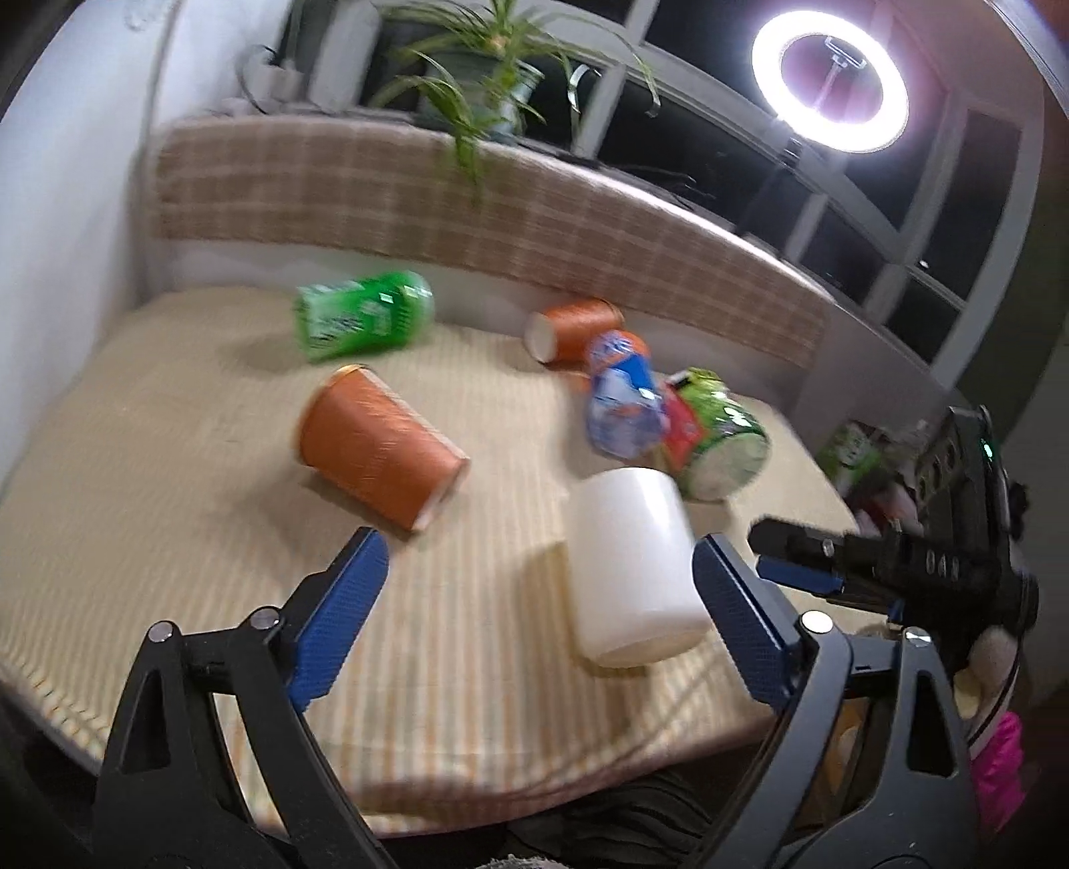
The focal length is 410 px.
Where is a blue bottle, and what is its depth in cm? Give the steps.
Location: (622, 395)
Opposite edges: (589, 395), (661, 395)
Size in the image = 661 - 589 = 72 px
Physical size ≈ 5.8 cm
Distance = focal length · physical size / size in the image = 410 · 5.8 / 72 = 33.0 cm
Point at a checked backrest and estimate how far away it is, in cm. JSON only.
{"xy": [468, 214], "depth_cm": 36.3}
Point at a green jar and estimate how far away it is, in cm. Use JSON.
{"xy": [719, 435], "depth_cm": 29.2}
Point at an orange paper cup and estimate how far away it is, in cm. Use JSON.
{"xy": [378, 445], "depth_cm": 19.9}
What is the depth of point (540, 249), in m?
0.398
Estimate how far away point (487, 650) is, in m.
0.188
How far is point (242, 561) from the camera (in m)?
0.171
